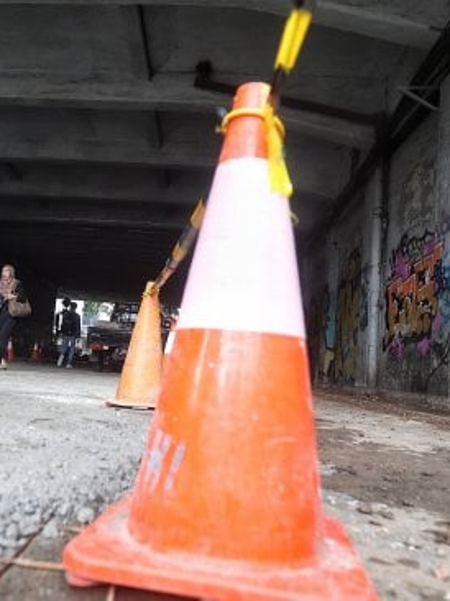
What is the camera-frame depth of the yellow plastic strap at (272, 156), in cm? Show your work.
Edges: (222, 112), (293, 191)
Physical span across the line of sight ~ 25.2 cm
Apparent span = sqrt((293 - 222)**2 + (191 - 112)**2) = 106 px
Focal length ~ 610 px
Depth = focal length * physical span / apparent span = 610 * 25.2 / 106 = 145.0 cm
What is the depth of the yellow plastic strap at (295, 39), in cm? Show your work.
Edges: (303, 7), (281, 70)
Physical span across the line of sight ~ 14.2 cm
Apparent span = sqrt((303 - 281)**2 + (70 - 7)**2) = 67 px
Depth = focal length * physical span / apparent span = 610 * 14.2 / 67 = 129.3 cm
